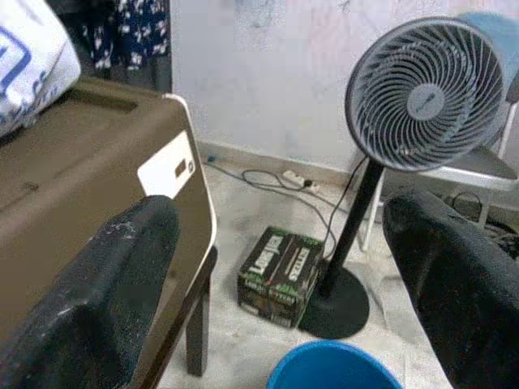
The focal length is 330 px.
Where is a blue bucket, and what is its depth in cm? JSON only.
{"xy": [361, 368], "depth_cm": 64.9}
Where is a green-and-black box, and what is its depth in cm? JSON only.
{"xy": [278, 275], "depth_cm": 89.2}
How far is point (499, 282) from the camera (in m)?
0.059
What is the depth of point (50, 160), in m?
0.243
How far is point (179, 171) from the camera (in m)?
0.350
